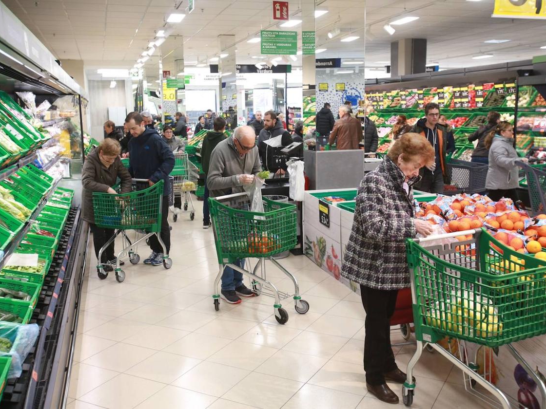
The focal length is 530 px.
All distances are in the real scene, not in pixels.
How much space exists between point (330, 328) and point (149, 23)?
439 inches

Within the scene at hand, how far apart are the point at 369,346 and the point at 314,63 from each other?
454 centimetres

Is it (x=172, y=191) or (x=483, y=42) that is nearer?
(x=172, y=191)

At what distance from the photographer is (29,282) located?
321 centimetres

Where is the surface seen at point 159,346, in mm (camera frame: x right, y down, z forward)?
(-865, 1088, 4072)

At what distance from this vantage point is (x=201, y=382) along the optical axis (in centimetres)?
352

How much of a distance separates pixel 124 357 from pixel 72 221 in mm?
2634

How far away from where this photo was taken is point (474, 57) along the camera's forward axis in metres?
23.7

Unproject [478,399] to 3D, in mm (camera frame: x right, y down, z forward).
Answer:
(1227, 1169, 3208)

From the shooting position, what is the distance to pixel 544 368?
110 inches

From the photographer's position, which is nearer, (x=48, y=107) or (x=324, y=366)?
(x=324, y=366)

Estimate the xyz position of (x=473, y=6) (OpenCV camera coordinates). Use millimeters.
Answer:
(4457, -4425, 11968)

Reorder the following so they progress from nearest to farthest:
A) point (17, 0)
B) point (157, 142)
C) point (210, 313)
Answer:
point (210, 313) → point (157, 142) → point (17, 0)

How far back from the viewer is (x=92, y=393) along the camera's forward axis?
339cm

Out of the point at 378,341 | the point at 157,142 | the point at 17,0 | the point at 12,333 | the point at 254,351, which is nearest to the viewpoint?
the point at 12,333

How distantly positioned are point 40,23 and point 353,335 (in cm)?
1178

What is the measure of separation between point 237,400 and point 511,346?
161 cm

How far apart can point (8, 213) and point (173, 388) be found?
149 centimetres

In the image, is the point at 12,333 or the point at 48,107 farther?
the point at 48,107

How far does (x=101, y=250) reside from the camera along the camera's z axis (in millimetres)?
5779

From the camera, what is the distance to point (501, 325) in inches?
103

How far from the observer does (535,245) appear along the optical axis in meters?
3.44

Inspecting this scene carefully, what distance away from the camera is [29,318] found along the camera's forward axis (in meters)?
2.86
